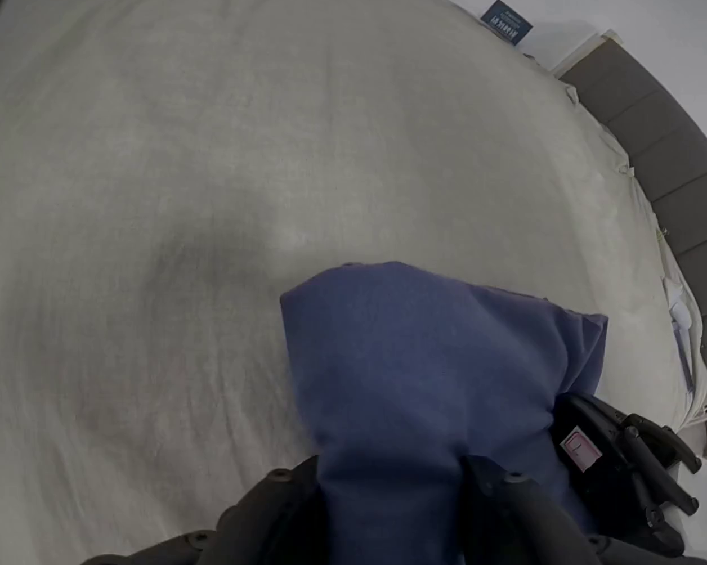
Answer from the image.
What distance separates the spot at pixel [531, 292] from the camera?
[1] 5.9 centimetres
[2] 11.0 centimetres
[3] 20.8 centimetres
[3] 20.8 centimetres
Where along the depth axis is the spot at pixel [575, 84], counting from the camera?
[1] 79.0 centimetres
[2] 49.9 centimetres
[1] 79.0 centimetres
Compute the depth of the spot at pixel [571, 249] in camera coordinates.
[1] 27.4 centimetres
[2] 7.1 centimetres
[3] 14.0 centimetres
[1] 27.4 centimetres
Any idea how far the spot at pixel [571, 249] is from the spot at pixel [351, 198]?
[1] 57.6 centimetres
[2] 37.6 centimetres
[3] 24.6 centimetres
[3] 24.6 centimetres
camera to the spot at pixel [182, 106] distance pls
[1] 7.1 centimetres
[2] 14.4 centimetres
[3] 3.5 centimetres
[2] 14.4 centimetres
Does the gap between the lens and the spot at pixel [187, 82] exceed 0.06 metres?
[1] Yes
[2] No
[1] Yes
